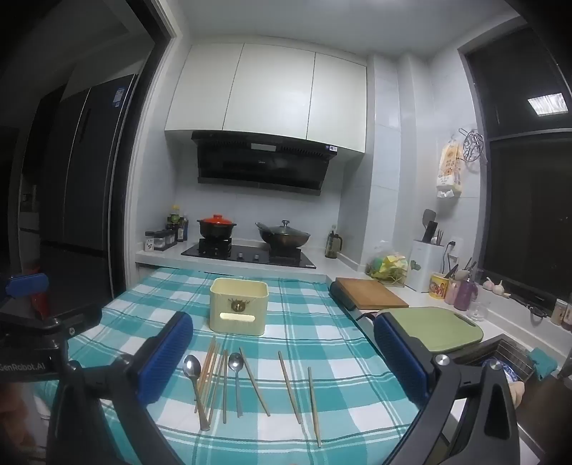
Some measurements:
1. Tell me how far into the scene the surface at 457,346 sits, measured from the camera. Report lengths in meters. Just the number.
0.416
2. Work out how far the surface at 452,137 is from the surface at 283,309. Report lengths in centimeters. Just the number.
121.9
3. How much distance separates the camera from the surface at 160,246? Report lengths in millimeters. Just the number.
1132
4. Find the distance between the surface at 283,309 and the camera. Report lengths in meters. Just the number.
0.774
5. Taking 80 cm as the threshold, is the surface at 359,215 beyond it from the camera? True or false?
true
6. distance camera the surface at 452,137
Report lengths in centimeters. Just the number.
80.3
